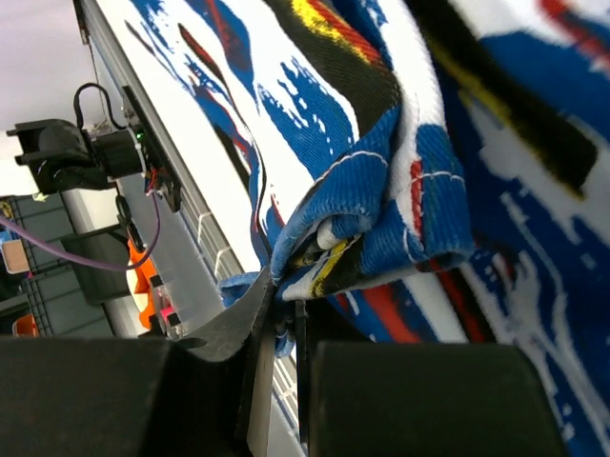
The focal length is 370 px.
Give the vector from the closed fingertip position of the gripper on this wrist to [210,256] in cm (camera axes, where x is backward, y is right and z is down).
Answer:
(-31.6, -11.2, 1.1)

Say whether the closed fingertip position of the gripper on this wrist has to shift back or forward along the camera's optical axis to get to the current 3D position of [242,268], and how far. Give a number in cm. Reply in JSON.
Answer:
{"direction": "forward", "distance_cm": 22.1}

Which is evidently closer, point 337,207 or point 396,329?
point 337,207

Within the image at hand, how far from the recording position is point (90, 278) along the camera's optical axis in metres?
2.189

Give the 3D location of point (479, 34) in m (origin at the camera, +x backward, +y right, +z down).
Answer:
(-0.104, 0.049, -0.056)

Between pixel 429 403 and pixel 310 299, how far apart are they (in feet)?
0.248

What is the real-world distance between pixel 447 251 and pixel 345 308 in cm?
13.4

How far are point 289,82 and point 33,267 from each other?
2.676 m

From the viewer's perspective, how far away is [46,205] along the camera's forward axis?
244.9 centimetres

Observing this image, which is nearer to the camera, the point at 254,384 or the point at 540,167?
the point at 254,384

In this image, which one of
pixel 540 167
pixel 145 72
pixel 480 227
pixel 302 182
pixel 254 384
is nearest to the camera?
pixel 254 384

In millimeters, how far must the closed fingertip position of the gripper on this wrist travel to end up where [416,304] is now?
60

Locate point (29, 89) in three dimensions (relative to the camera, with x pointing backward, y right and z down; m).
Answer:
(-0.682, -0.511, -0.267)

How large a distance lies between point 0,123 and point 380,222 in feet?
2.852

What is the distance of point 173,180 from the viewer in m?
0.472

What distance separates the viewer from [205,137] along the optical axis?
0.332 meters

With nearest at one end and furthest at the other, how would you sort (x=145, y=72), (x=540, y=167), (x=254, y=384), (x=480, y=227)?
1. (x=254, y=384)
2. (x=540, y=167)
3. (x=480, y=227)
4. (x=145, y=72)

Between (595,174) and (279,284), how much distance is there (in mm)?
92

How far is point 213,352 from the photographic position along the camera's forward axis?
2.65 inches

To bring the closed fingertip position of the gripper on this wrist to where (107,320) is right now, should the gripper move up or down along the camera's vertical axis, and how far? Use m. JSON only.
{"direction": "down", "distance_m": 0.490}

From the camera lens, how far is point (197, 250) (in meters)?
0.500

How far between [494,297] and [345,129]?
0.263 ft

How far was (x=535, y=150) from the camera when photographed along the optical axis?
104mm

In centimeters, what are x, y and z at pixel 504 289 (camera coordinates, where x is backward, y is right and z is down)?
(-12.8, 6.9, 1.9)

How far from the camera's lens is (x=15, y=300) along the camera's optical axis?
2.412 m

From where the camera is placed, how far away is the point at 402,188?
88mm

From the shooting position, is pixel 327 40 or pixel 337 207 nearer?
pixel 337 207
